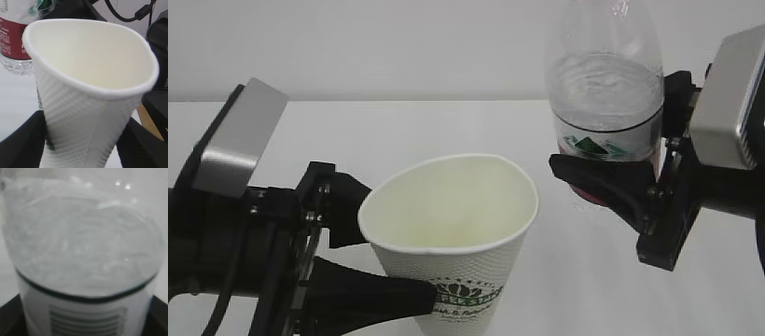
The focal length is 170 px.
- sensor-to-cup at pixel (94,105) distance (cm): 6.9
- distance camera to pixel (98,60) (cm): 12.5
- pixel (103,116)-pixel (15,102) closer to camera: pixel (103,116)
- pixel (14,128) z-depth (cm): 35.4
